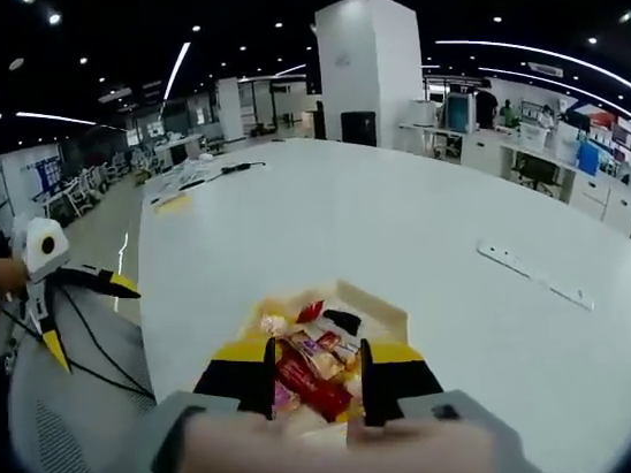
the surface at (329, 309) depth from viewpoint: 30.4 cm.
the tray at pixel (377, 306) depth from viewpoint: 29.5 cm.
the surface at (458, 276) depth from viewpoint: 35.2 cm.
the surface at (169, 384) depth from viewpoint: 22.5 cm.
